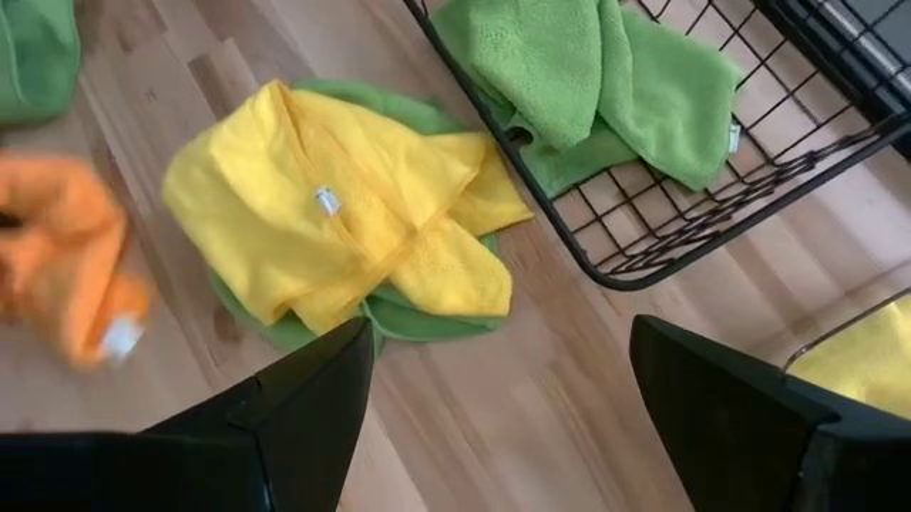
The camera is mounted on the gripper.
How far are you from the small white tag located at (328,198)? Measure from the fingertips. (Unit: m) Round it.
0.20
how far is the orange towel located at (77,300) away from the gripper tips
(Unit: m) Round it.
0.37
